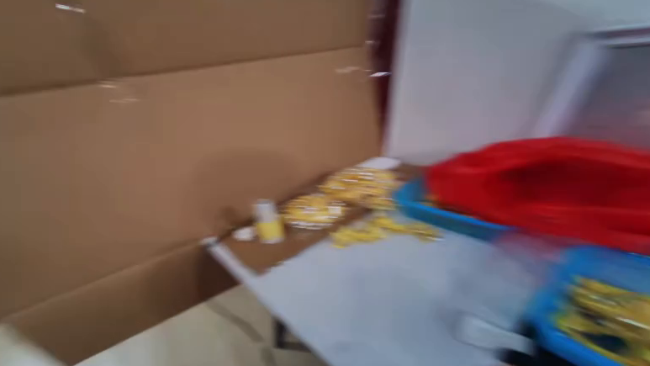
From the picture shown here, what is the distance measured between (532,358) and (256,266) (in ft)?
1.18

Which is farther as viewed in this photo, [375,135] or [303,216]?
[375,135]

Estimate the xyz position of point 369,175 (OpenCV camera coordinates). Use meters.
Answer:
(0.088, -0.019, 0.544)

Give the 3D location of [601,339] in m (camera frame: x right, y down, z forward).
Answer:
(0.295, 0.223, 0.302)

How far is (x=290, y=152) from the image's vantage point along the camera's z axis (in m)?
0.60

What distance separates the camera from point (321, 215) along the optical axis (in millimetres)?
501

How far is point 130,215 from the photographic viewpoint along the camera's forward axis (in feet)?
1.31

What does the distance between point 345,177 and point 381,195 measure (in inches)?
3.49

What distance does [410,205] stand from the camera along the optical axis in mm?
539

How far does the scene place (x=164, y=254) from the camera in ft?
1.44

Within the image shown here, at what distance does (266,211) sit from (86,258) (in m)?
0.30

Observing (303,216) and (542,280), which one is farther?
(303,216)

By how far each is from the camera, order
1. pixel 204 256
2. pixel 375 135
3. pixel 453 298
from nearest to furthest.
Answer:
pixel 453 298 → pixel 204 256 → pixel 375 135

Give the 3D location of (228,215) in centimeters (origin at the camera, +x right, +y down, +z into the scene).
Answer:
(-18.8, 8.5, 50.5)

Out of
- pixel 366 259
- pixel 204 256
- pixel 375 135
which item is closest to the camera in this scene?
pixel 366 259

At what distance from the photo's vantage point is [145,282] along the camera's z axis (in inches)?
17.34

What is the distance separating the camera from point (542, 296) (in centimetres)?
34.9

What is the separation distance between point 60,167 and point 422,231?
57.7 centimetres

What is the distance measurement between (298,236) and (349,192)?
15.6 centimetres

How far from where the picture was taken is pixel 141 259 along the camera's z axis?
1.380 ft

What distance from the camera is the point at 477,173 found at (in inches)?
18.68

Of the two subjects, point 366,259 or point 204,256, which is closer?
point 366,259

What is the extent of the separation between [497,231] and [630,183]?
0.19 m
